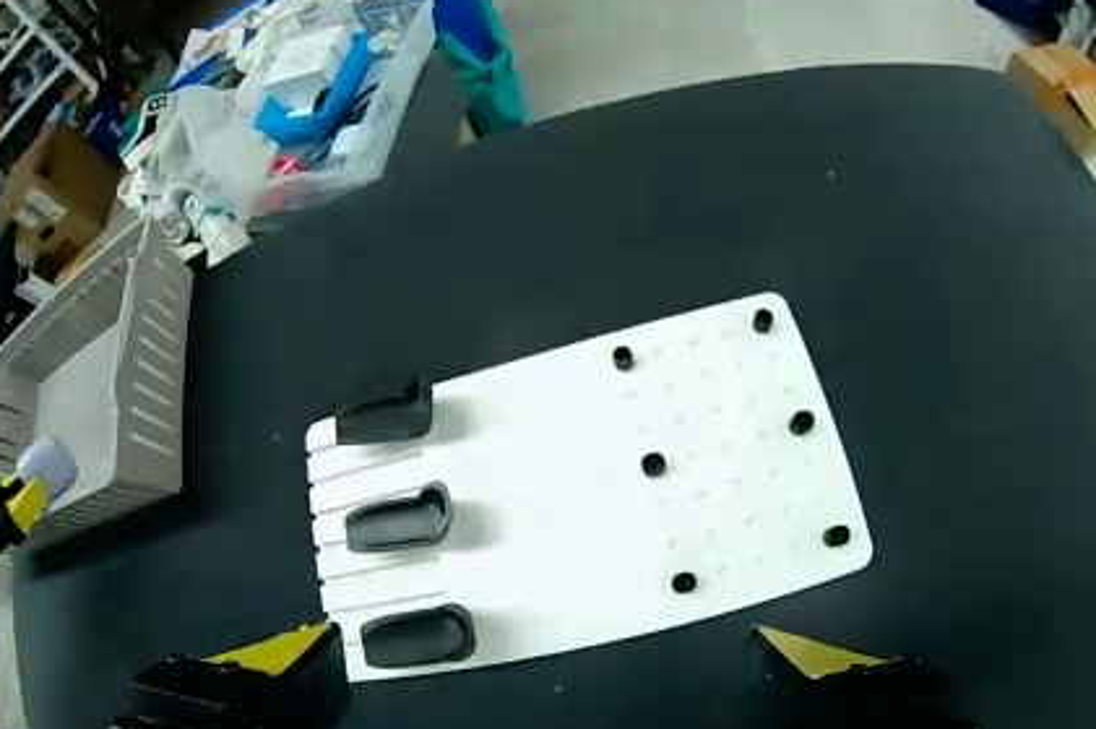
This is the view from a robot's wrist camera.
(1) Could you tell me the width of the board?
Solution: 159 millimetres
